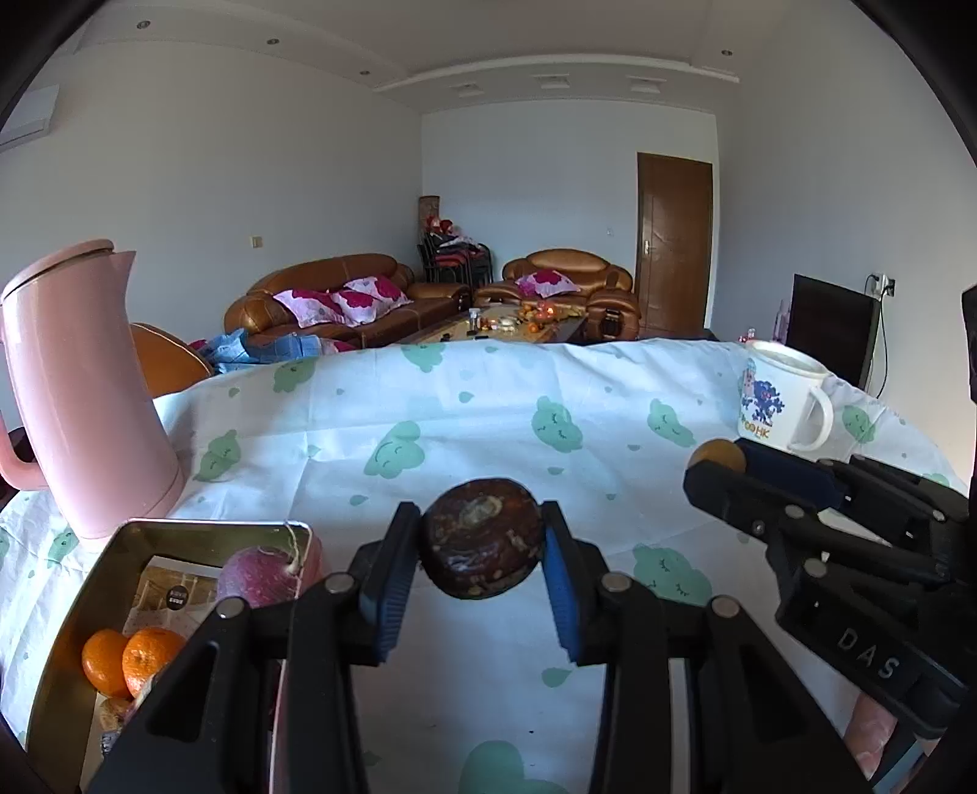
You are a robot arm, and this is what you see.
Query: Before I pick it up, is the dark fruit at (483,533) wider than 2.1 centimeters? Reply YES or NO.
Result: YES
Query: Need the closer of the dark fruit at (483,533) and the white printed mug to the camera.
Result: the dark fruit
